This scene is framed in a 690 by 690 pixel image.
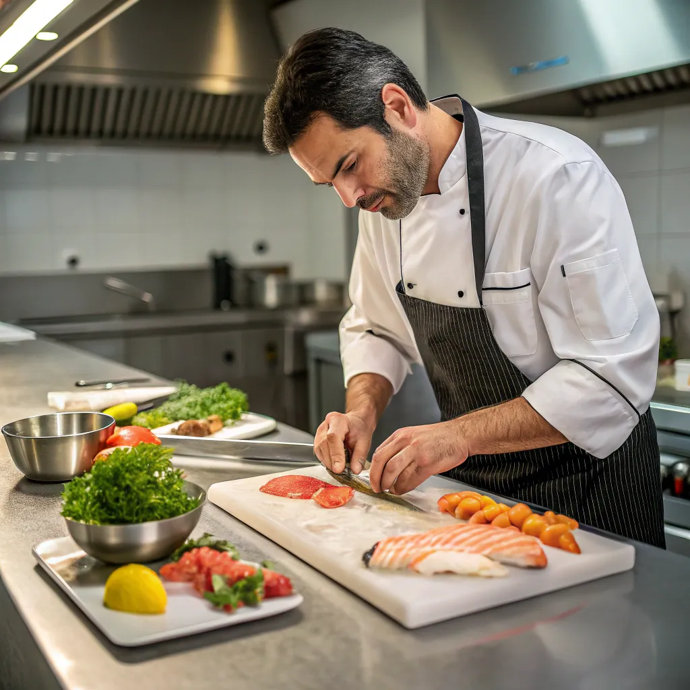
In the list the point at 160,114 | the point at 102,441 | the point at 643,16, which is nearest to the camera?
the point at 102,441

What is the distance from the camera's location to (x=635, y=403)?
4.68 ft

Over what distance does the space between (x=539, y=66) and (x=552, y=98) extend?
0.60 feet

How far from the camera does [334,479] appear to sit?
1.50m

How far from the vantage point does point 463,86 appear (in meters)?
3.34

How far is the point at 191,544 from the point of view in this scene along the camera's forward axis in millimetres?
1121

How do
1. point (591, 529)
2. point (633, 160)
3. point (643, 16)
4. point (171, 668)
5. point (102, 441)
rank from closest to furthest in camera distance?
1. point (171, 668)
2. point (591, 529)
3. point (102, 441)
4. point (643, 16)
5. point (633, 160)

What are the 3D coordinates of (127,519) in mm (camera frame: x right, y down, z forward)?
(-284, 227, 1087)

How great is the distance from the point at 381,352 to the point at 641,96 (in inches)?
71.7

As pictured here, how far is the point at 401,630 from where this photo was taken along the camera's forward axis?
37.7 inches

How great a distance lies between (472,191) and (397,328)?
447mm

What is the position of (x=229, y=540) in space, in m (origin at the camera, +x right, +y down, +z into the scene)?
(-0.17, 0.29, 1.24)

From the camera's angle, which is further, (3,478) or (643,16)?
(643,16)

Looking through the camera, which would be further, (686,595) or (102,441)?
(102,441)

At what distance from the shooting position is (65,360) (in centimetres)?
288

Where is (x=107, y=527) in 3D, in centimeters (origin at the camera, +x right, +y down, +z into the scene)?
(-30, 23, 105)

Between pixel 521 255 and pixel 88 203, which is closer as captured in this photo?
pixel 521 255

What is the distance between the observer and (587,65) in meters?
2.79

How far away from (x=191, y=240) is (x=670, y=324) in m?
3.22

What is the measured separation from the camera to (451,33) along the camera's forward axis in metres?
3.42

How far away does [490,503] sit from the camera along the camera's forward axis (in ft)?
4.14

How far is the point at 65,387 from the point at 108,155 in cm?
302

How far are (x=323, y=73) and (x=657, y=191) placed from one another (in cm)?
209
